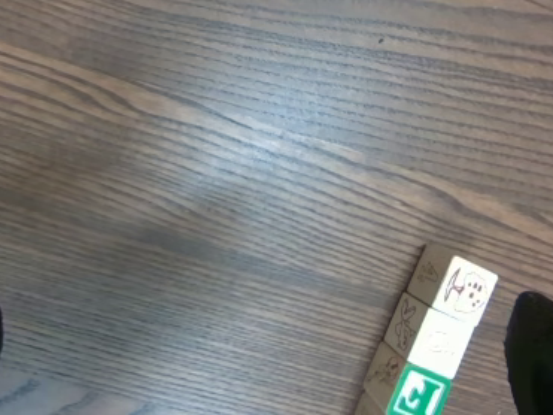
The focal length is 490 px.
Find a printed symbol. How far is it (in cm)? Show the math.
Position in the image: (471, 290)
Edges: (459, 310), (474, 273)
Apparent size = √((474 − 459)² + (310 − 273)²) = 40 px
True size ≈ 2.1 cm
Depth = focal length × true size ÷ apparent size = 490 × 2.1 ÷ 40 = 25.7 cm
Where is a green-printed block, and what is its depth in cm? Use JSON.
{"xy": [421, 393], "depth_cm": 25.3}
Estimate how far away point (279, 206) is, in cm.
27.0
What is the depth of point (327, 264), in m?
0.275
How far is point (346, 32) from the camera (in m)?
0.276
